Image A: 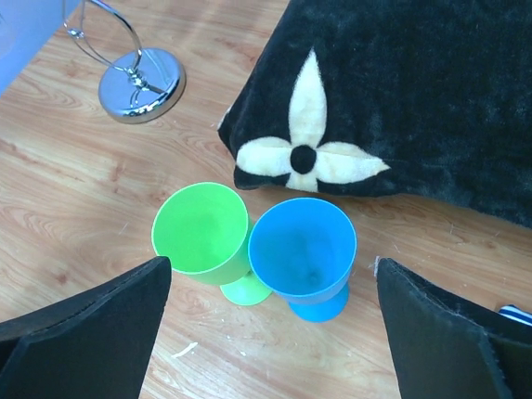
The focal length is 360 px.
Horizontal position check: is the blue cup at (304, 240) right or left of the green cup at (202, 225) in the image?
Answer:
Right
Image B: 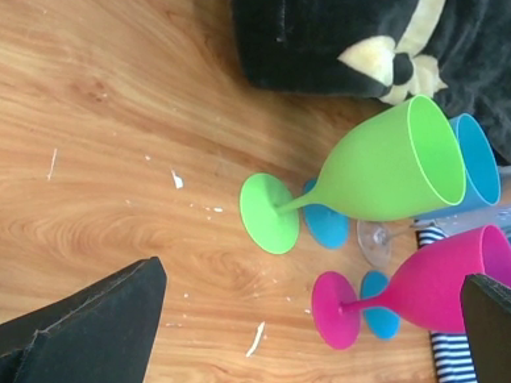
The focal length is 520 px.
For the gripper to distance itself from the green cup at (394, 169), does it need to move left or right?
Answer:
Left
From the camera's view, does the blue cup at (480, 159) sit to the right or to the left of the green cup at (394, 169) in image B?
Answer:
Right
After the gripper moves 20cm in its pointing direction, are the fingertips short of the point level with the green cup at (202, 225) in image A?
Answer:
No
